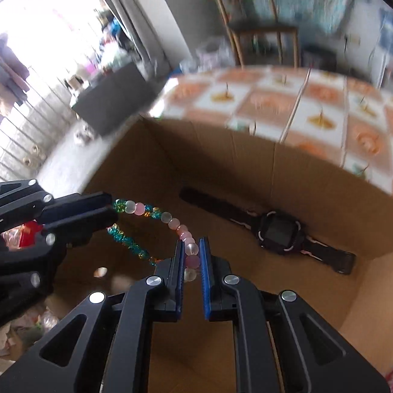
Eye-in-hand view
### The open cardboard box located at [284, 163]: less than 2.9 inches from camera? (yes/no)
no

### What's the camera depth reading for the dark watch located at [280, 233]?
~7.2 inches

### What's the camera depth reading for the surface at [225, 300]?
~2.9 inches

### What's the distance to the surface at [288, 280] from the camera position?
~6.6 inches

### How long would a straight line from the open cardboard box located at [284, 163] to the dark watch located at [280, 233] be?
~3.3 inches

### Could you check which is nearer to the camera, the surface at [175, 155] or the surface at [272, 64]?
the surface at [175, 155]

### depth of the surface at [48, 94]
~55.6 inches

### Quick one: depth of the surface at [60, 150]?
~63.8 inches

